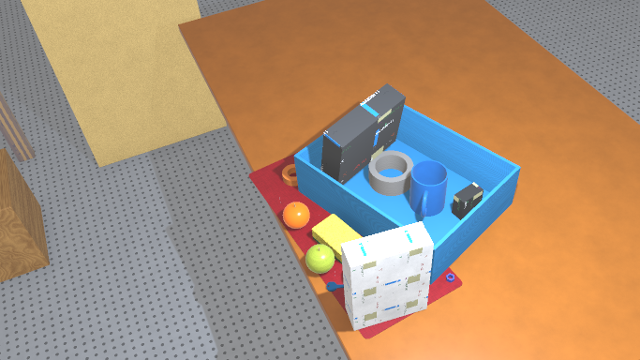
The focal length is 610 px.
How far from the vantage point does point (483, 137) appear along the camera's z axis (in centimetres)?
156.7

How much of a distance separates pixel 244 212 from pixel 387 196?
105.4cm

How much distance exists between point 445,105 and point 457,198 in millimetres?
401

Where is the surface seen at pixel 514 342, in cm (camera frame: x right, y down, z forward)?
(37.5, 31.2, 116.9)

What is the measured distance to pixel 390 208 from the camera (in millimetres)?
1418

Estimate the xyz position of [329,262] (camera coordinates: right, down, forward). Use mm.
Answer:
(20, 173, 1278)

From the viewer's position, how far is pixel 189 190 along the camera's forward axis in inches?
98.13

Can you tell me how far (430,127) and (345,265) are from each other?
0.497m

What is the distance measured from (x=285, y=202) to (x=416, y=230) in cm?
44.2

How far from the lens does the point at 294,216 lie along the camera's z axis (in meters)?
1.361

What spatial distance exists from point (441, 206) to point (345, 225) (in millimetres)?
227

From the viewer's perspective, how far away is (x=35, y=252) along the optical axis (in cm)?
220.9

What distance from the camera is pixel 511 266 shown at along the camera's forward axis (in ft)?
4.229

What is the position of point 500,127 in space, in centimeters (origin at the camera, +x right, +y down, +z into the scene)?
(47.0, -13.7, 158.9)

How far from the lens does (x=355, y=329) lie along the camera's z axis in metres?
1.207

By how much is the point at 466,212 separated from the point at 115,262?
1424 mm

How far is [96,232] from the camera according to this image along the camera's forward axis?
237.2cm

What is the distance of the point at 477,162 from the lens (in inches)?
55.25
